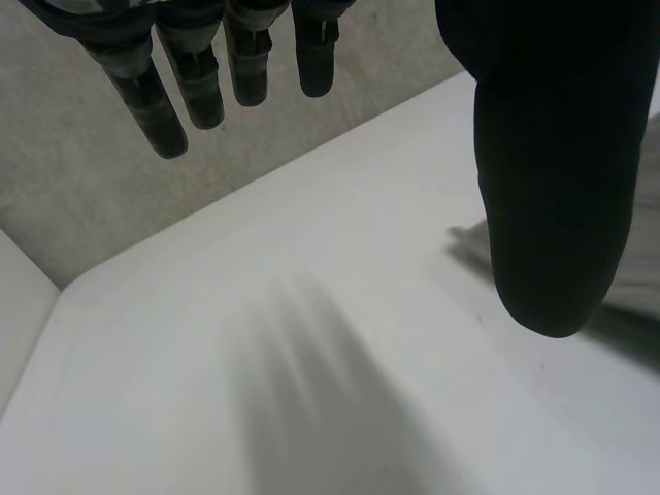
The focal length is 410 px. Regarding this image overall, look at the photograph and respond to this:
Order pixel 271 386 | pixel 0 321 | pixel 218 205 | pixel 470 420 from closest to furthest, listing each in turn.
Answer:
pixel 470 420 < pixel 271 386 < pixel 0 321 < pixel 218 205

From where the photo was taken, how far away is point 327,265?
39.0cm

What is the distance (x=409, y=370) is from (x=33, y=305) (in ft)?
1.80

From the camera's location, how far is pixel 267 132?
0.68 m

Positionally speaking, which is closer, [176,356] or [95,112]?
[176,356]

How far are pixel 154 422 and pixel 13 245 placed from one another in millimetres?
467

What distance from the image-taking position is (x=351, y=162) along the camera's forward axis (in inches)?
23.73

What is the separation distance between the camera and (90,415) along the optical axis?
0.34m

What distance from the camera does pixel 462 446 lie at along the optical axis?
0.20 metres

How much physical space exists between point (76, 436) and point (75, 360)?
5.15 inches

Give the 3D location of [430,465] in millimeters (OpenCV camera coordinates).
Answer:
(49, 106, 198)

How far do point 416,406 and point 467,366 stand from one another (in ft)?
0.13

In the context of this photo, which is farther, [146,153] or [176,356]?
[146,153]

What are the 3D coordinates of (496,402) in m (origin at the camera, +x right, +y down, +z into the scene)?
(0.087, 0.080, 0.212)

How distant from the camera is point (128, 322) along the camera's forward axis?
44.9 centimetres

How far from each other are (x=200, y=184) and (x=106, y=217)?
0.508ft

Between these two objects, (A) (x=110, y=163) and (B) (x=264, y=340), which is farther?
(A) (x=110, y=163)

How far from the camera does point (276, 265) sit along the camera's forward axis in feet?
1.40

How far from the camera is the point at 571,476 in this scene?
0.17 meters

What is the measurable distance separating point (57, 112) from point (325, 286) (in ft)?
1.61

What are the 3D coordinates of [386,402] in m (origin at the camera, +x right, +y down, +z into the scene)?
(0.033, 0.089, 0.238)

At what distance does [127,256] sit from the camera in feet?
2.10

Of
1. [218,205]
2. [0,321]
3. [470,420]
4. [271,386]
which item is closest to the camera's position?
[470,420]
